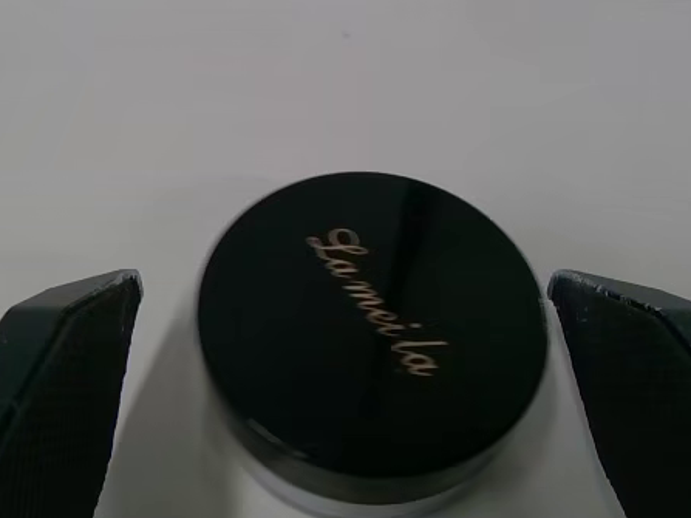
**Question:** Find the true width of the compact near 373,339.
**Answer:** 5.3 centimetres, roughly.

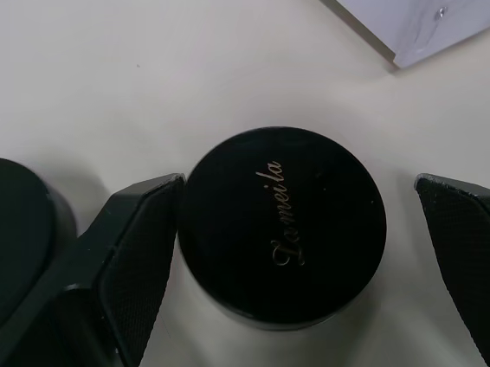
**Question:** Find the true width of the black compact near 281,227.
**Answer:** 5.3 centimetres, roughly.

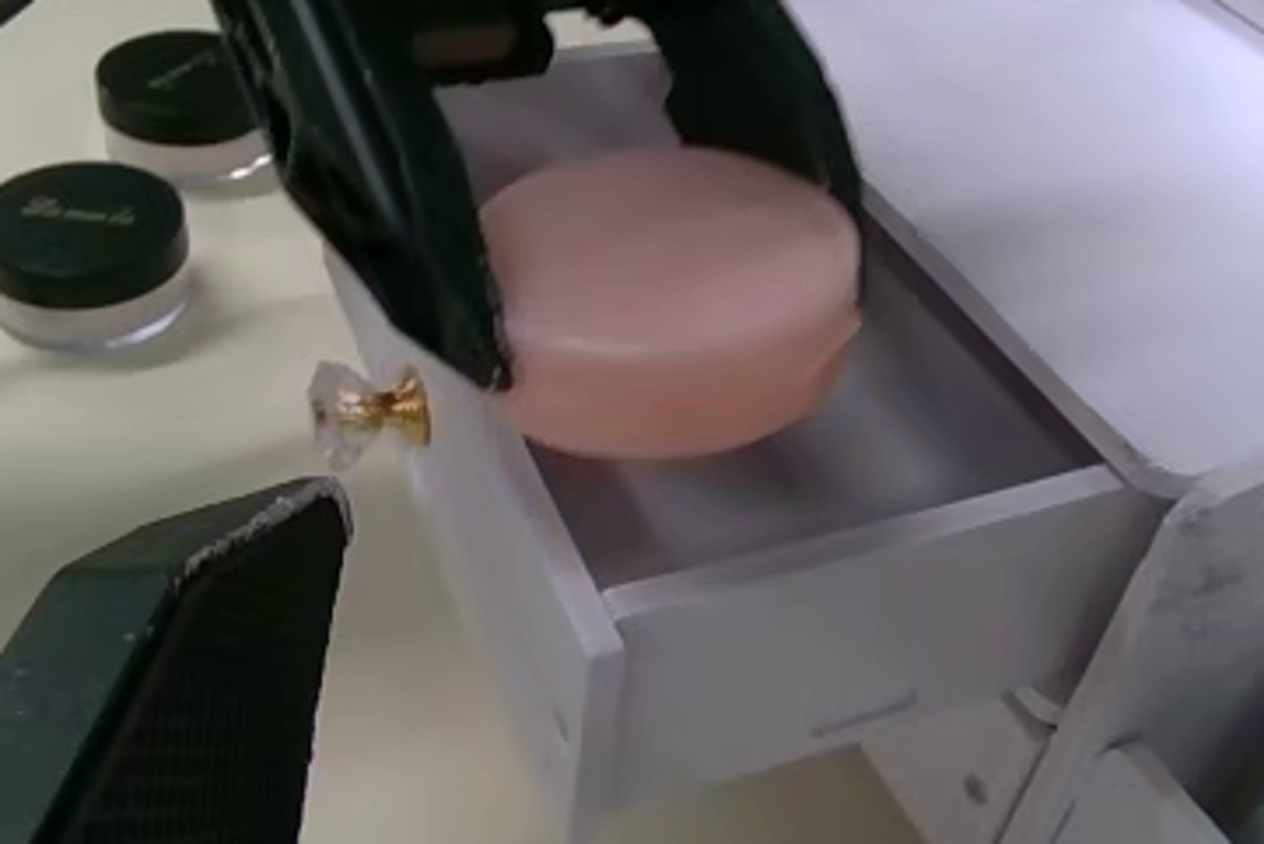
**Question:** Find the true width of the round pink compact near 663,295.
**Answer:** 4.6 centimetres, roughly.

